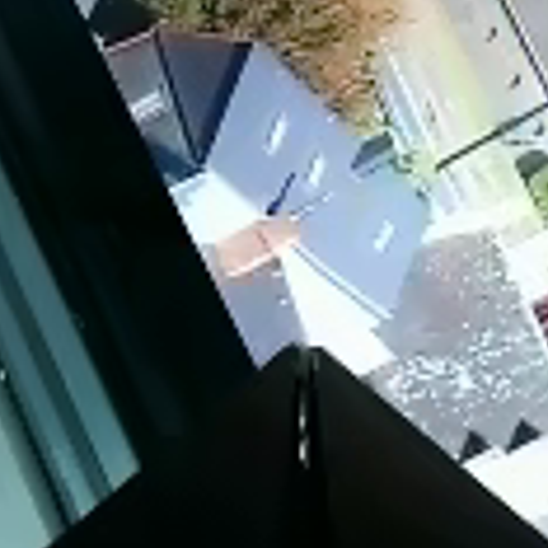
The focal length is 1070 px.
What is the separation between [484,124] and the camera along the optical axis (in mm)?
442

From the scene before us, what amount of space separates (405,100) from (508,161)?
5.1cm

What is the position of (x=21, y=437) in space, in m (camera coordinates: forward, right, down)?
(0.477, -0.112, 0.072)

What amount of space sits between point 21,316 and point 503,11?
0.249 m

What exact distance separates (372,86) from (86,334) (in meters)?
0.165

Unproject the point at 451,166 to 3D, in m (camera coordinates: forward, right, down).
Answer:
(0.441, 0.073, -0.044)

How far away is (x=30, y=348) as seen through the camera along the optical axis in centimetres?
48.1

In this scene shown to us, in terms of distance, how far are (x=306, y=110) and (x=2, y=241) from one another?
0.501 ft

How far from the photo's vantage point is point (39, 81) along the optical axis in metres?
0.504

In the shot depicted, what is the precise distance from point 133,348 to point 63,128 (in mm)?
109

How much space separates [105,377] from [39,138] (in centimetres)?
11.8

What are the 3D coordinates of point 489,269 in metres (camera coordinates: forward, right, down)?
(0.429, 0.086, -0.002)

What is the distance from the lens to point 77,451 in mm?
468

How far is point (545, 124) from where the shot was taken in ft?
1.433

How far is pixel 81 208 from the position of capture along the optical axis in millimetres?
488

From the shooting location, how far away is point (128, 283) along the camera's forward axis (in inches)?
18.78

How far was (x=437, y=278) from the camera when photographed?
43.2 centimetres

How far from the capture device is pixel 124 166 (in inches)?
19.17
